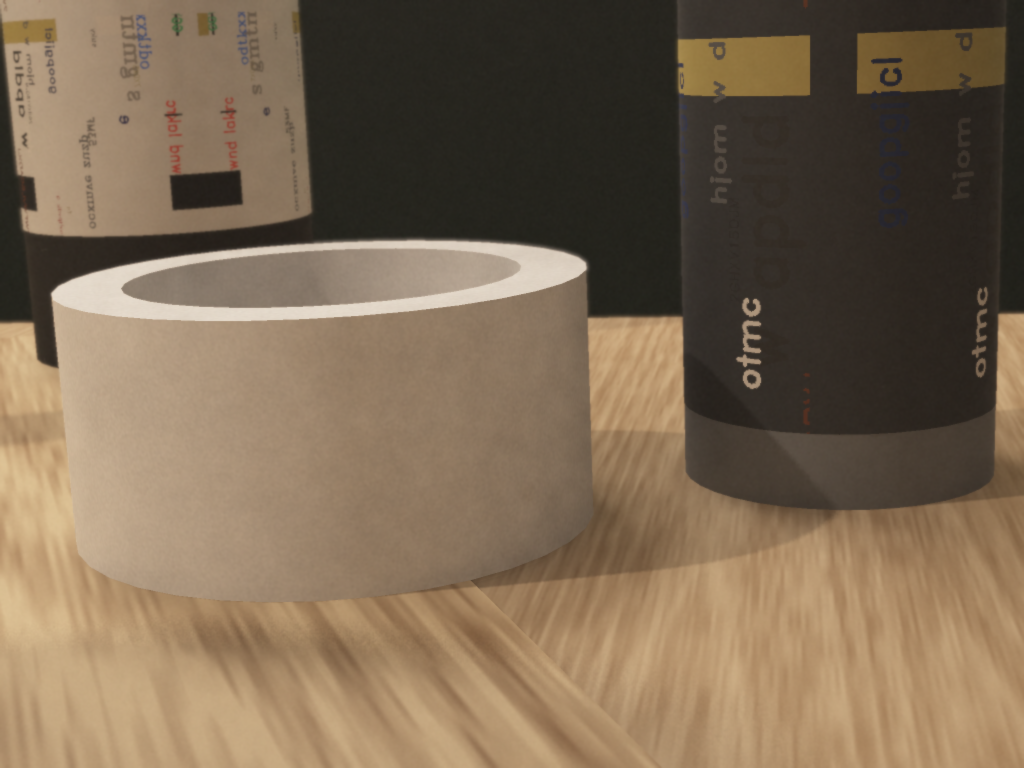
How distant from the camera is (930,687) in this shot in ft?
0.746

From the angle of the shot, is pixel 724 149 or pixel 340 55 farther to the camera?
pixel 340 55

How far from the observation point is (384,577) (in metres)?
0.272

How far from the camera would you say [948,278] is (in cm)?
30.6

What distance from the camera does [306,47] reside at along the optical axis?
0.810 m

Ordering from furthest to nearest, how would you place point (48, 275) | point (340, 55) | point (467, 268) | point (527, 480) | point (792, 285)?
point (340, 55), point (48, 275), point (467, 268), point (792, 285), point (527, 480)

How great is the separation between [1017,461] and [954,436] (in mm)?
35

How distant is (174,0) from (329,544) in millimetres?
233

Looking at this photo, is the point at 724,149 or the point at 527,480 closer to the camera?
the point at 527,480

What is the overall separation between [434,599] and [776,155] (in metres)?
0.105

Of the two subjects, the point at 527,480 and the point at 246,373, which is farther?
the point at 527,480

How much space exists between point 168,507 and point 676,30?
1.826 feet

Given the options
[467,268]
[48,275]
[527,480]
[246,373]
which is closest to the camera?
[246,373]

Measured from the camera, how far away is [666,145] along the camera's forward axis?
79.1cm

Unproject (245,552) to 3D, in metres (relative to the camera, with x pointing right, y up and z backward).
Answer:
(-0.045, -0.028, -0.271)

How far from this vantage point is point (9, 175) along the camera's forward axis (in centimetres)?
85.1

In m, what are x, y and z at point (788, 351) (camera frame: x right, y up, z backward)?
(0.053, 0.006, -0.308)

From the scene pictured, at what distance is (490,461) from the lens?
10.93 inches

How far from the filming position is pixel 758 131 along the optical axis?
0.303 m

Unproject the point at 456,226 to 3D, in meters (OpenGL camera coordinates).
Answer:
(-0.028, 0.080, -0.817)

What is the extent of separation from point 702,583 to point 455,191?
0.558 metres

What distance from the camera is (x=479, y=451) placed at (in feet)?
0.905
